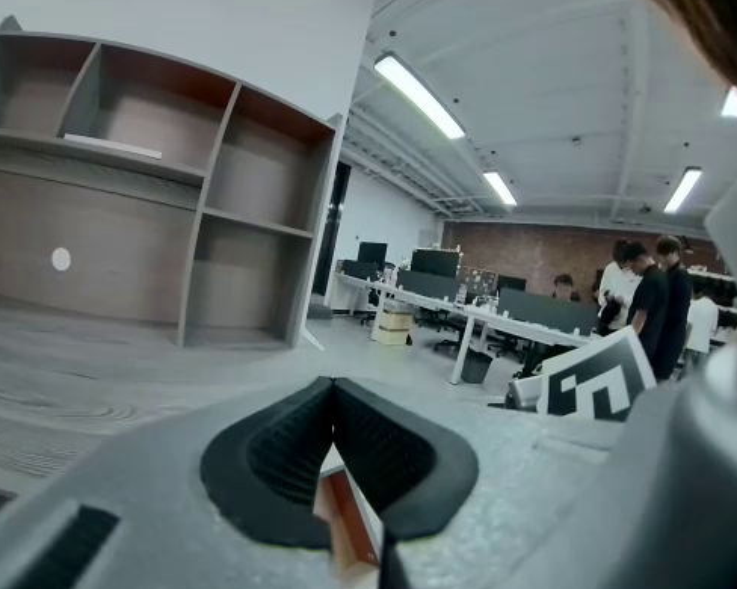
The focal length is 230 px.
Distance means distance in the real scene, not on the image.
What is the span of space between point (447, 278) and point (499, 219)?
3.449m

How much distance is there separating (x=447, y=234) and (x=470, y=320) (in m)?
3.957

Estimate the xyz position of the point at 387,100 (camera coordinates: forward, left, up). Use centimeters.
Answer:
(210.3, -29.6, 221.5)

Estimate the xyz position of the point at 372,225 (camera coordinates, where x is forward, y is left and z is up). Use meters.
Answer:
(4.321, -0.093, 1.336)

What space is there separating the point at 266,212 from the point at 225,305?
0.266 metres

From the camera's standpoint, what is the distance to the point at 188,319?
0.448 metres

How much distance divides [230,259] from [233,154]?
0.261 metres

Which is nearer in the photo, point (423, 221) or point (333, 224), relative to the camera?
point (333, 224)

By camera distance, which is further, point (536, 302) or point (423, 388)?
point (423, 388)

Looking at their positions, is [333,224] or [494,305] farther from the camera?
[333,224]

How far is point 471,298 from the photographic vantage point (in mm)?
2492

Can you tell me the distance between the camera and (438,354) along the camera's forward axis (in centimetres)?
327.1

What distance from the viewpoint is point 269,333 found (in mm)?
576

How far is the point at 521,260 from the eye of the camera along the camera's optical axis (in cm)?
451.4

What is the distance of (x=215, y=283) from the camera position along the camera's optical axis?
47.8 centimetres

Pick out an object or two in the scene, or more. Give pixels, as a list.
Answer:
- drawer (352, 520)

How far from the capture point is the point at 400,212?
15.403 feet

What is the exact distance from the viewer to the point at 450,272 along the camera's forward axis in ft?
8.143
